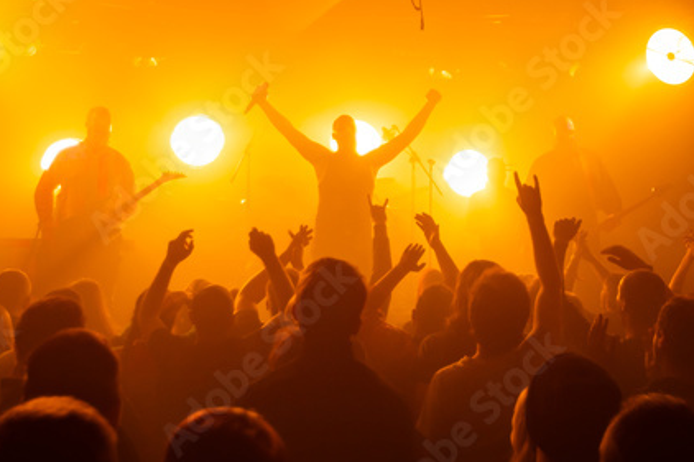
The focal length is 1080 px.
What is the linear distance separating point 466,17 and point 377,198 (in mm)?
2739

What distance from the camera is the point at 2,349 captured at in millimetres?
4524

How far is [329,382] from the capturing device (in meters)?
2.95

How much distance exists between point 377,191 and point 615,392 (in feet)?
40.9

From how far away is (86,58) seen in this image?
13.9m

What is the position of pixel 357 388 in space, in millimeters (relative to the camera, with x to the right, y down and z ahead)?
(28, 421, 2939)

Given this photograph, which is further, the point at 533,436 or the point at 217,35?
the point at 217,35

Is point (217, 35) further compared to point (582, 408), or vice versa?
point (217, 35)

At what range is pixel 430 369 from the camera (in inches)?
163

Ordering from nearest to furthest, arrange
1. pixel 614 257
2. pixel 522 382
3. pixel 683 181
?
1. pixel 522 382
2. pixel 614 257
3. pixel 683 181

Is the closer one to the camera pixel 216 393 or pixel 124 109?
pixel 216 393

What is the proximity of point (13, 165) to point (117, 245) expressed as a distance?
5.61m

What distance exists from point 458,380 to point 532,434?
3.20ft

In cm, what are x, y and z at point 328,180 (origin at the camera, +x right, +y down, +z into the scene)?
(-15, -41, 846)

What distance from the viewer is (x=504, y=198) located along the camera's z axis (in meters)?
14.9

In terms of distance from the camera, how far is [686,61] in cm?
1110

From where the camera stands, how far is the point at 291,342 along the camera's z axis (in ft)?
10.4

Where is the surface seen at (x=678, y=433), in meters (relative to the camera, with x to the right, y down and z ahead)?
(0.58, 0.35, 1.92)

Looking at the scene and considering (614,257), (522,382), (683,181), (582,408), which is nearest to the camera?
(582,408)

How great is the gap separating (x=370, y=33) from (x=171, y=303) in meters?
9.51

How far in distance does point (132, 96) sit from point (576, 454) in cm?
1249

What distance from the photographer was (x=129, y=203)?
8442mm

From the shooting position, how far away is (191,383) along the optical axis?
4.01 meters
